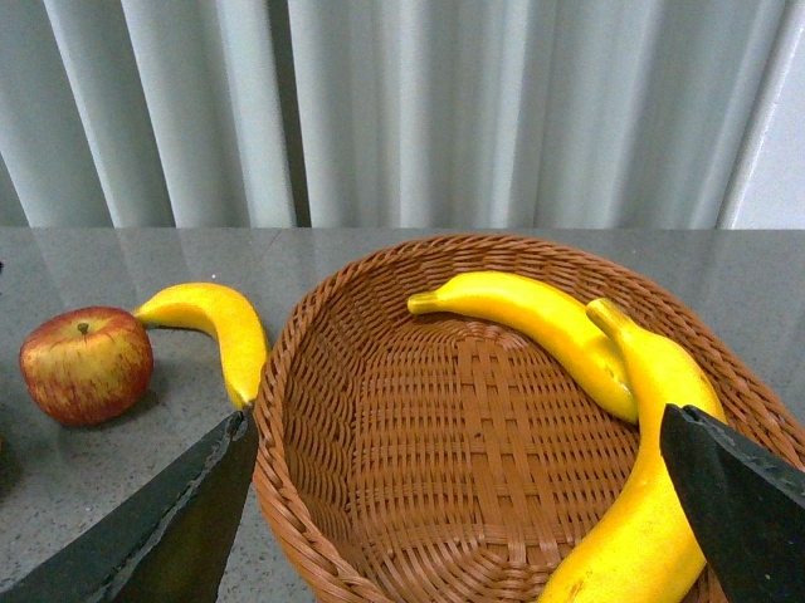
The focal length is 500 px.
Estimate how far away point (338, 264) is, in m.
0.535
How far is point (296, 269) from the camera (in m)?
0.526
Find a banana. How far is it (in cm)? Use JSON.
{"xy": [521, 302], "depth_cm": 36.7}
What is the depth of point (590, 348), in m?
0.314
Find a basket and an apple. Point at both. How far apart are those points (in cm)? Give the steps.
Basket: at (437, 464), depth: about 27.9 cm
Apple: at (84, 361), depth: about 30.1 cm
Offset across the image: about 21.9 cm
Depth offset = 30.1 - 27.9 = 2.2 cm
Straight-line distance = sqrt(offset across the image^2 + depth offset^2) = sqrt(21.9^2 + 2.2^2) = 22.0 cm
